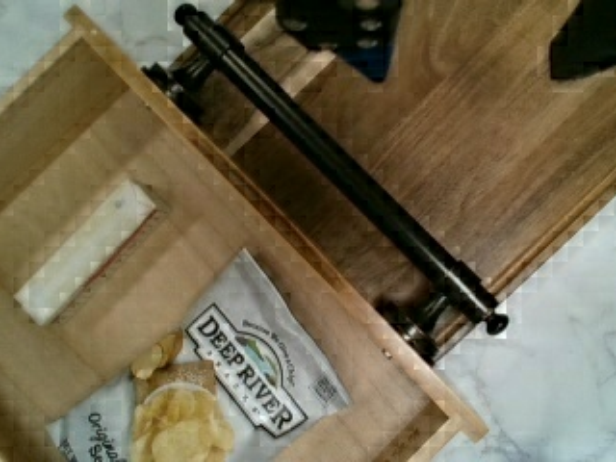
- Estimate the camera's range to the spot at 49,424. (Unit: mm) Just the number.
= 440
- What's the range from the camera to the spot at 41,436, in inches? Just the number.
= 17.3
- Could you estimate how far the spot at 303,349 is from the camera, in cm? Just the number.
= 40.9
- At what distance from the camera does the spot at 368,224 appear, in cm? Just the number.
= 44.6
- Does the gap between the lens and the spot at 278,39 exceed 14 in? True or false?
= true
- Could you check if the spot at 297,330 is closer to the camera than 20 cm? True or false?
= false
